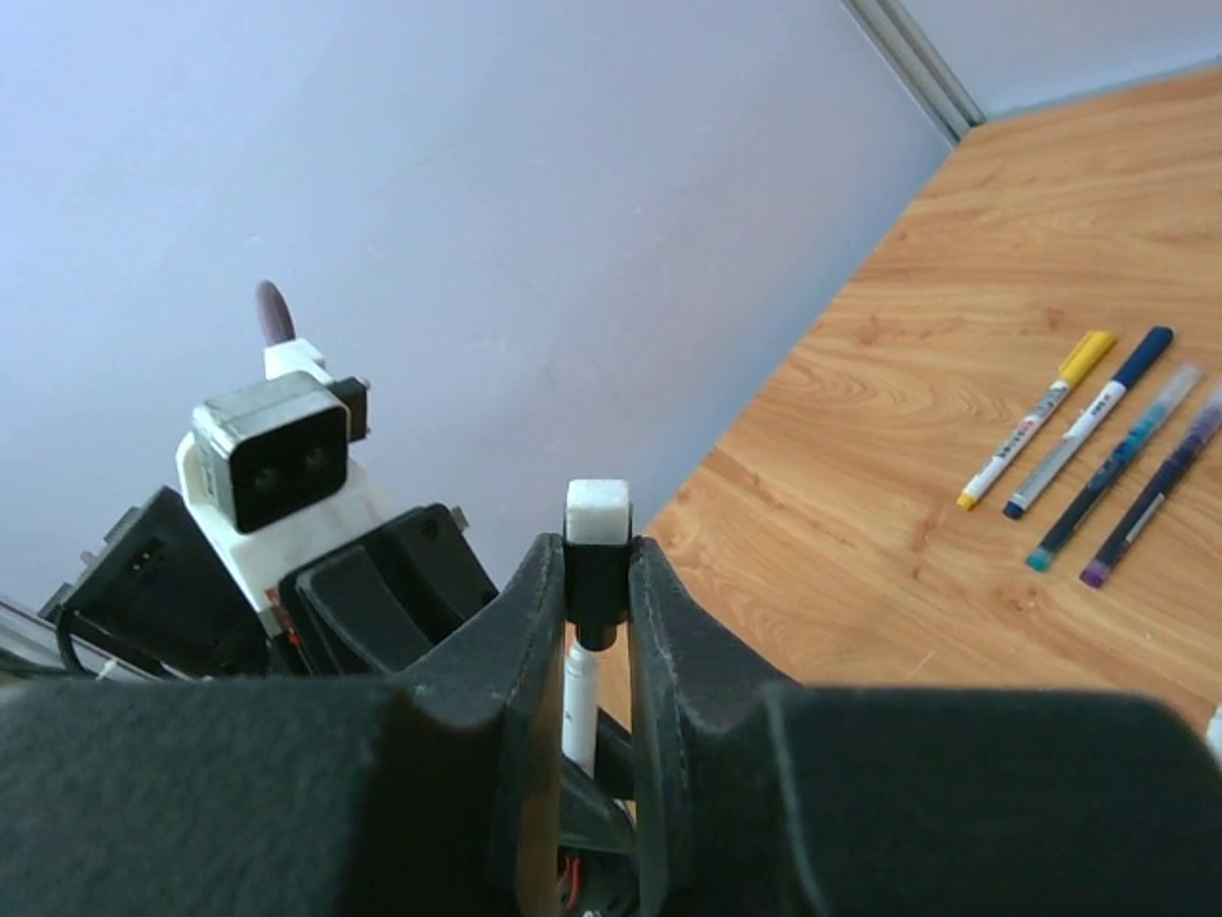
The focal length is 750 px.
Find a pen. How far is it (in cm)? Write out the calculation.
Position in the image: (1096, 342)
Endpoints: (957, 504), (1104, 333)
Span in pixels = sqrt((1104 - 957)^2 + (504 - 333)^2) = 225 px
Actual span ≈ 14.1 cm
Distance = focal length * actual span / span in pixels = 750 * 14.1 / 225 = 47.0 cm
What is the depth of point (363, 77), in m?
0.679
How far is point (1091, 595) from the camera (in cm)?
37.5
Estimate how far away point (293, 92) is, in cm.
66.7
